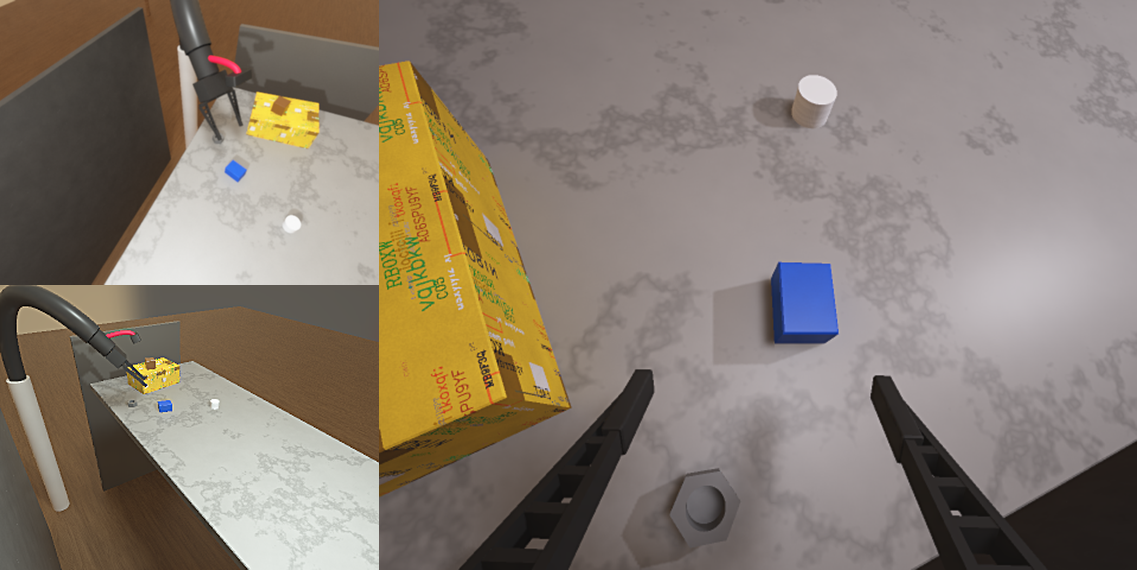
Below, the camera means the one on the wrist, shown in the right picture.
how far to strafe and how far to raise or lower to aim at the cylinder
It needs 3.9 cm to the right and 11.9 cm up.
Quick sanity check: is the nut closer than 6.8 cm to the end effector tips?
no
How far forward along the approach axis does the block near column 803, row 302 sit relative to the gripper's fingertips?
Around 9.2 cm to go.
The block near column 803, row 302: left or right of the hand?
Right.
How far is it, along the gripper's heading, from the fingertips to the cylinder?
About 21.5 cm.
